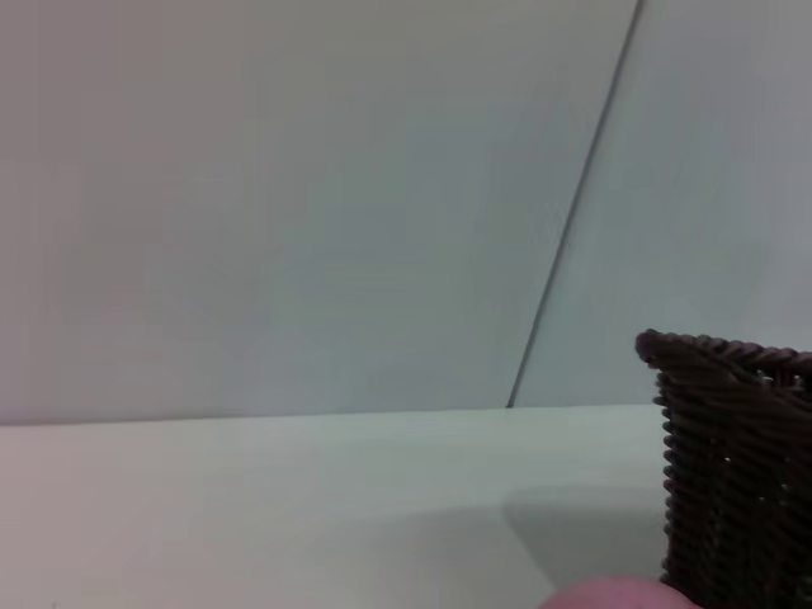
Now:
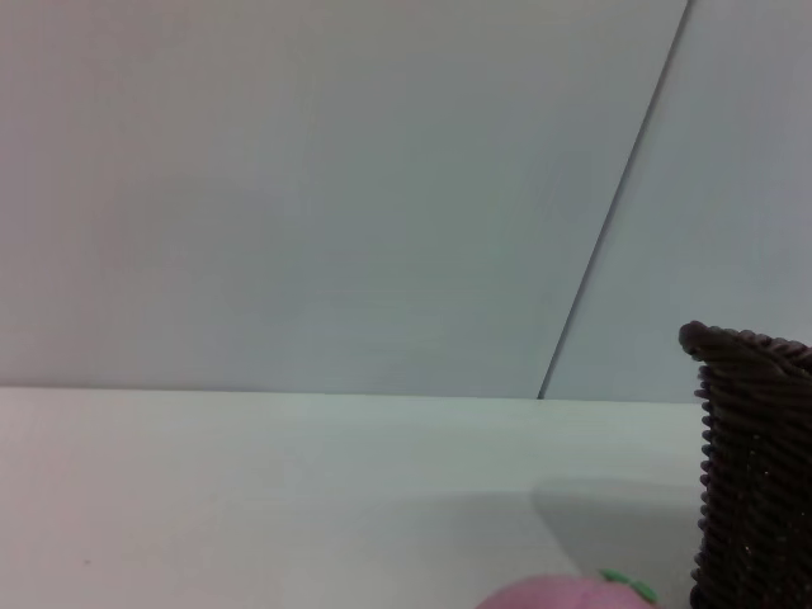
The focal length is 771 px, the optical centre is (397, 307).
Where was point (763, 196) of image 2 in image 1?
[716, 199]
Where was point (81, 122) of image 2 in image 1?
[31, 154]
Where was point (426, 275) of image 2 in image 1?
[389, 292]
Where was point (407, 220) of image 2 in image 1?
[367, 237]
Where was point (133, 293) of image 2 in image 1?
[93, 323]
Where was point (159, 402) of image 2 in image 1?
[123, 432]
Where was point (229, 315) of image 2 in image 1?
[191, 340]
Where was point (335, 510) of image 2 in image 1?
[305, 533]
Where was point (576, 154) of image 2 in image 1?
[531, 166]
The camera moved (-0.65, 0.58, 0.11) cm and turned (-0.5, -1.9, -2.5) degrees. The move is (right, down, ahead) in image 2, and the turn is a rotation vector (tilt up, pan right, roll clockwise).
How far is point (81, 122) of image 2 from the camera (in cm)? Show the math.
In image 1: (31, 154)
Lens distortion: small
With the camera's turn undone = (31, 154) rotated by (0.5, 1.9, 2.5) degrees = (68, 134)
Parallax in x = 68 - 81 = -13 px
Pixels from centre = 68 - 397 = -329 px
Depth = (focal length * move right - pixels from centre * move ahead) / parallax = (771 * (-0.65) - (-329) * 0.11) / (-13) = (-501.15 - (-36.19)) / (-13) = -464.96 / (-13) = 35.8 cm
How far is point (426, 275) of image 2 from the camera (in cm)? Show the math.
In image 1: (389, 292)
Lens distortion: small
With the camera's turn undone = (389, 292) rotated by (0.5, 1.9, 2.5) degrees = (415, 285)
Parallax in x = 415 - 426 = -11 px
Pixels from centre = 415 - 397 = 18 px
Depth = (focal length * move right - pixels from centre * move ahead) / parallax = (771 * (-0.65) - 18 * 0.11) / (-11) = (-501.15 - 1.98) / (-11) = -503.13 / (-11) = 45.7 cm
